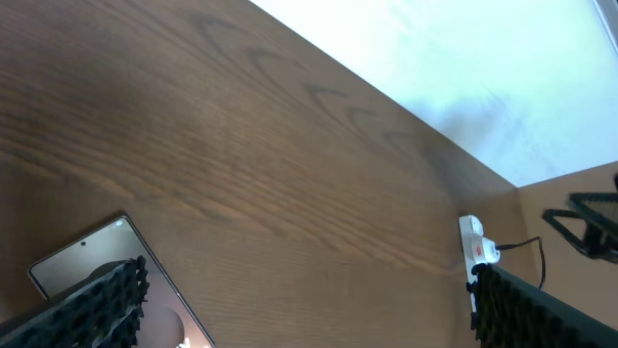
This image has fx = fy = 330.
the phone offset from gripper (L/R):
left by 130 millimeters
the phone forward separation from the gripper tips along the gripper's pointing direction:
131 millimeters
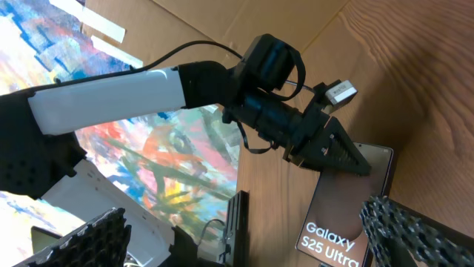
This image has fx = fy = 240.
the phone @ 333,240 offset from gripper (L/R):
right by 118 millimeters
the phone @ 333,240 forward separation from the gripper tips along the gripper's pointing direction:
136 millimeters
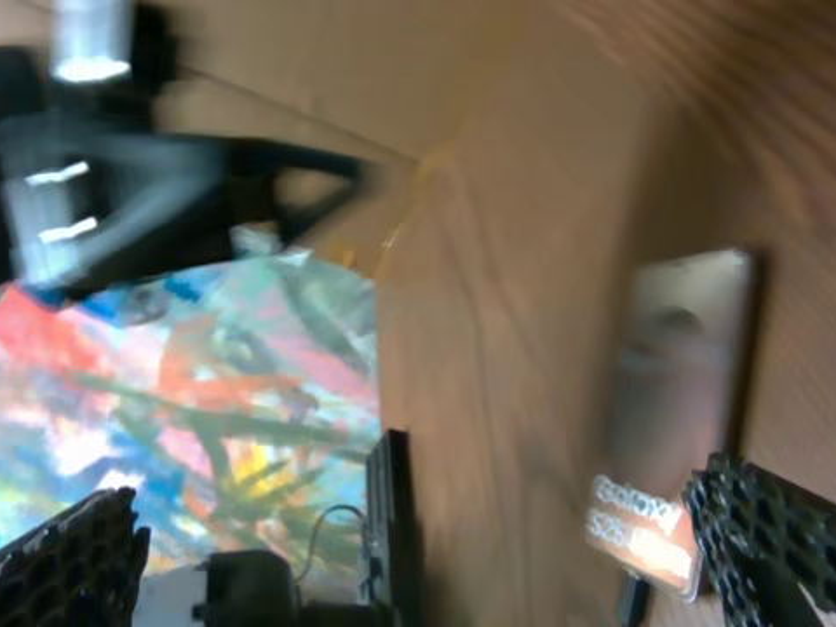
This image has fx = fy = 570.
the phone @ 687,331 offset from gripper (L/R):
right by 149 millimeters
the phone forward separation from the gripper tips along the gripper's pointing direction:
187 millimeters
